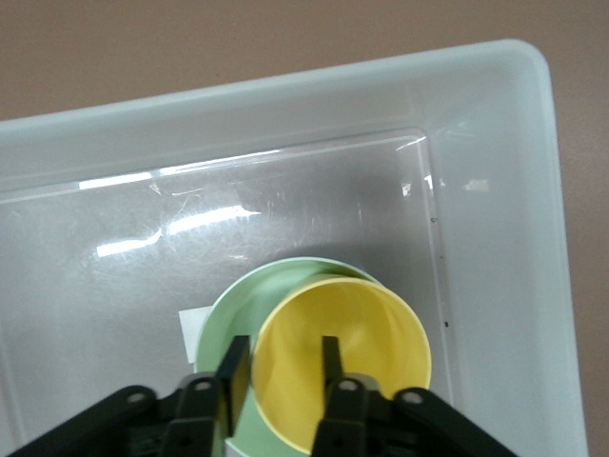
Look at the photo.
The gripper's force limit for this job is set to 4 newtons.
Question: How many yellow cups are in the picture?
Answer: There is one yellow cup.

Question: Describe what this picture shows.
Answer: A black two-fingered gripper is over a yellow cup and a light green dish inside a translucent plastic bin on a brown surface.

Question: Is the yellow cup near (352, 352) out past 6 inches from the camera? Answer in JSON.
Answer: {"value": true}

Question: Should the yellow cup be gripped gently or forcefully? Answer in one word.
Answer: Gently

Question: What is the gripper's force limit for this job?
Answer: 4 newtons

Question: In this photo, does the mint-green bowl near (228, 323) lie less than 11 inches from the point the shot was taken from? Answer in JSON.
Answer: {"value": true}

